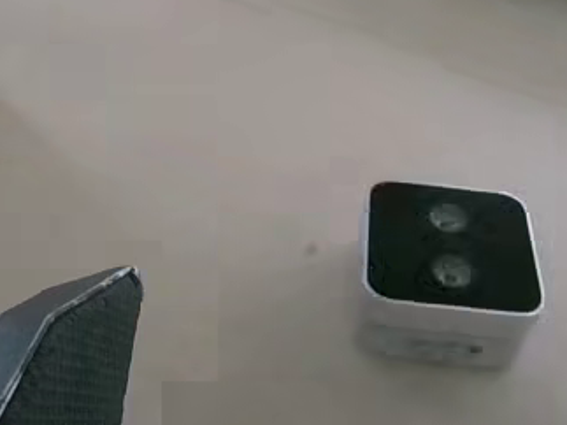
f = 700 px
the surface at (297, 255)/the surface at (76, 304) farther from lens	the surface at (297, 255)
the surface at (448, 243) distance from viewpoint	16.6 cm
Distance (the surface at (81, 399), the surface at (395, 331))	9.3 cm
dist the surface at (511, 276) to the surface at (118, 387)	9.8 cm
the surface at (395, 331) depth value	15.8 cm
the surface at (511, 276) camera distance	15.7 cm
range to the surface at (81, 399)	7.9 cm
